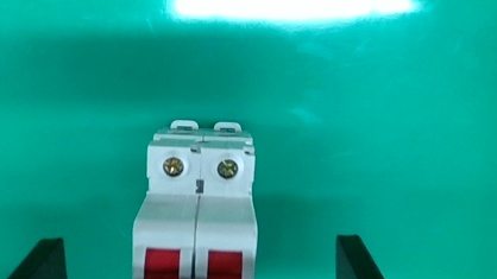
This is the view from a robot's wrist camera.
The green tray at <407, 49> doesn't move. Which way, right or left, does the breaker need to travel in the image to reach it? Right
As seen in the frame, should the breaker be carried up or down to reach the green tray at <407, 49>? Up
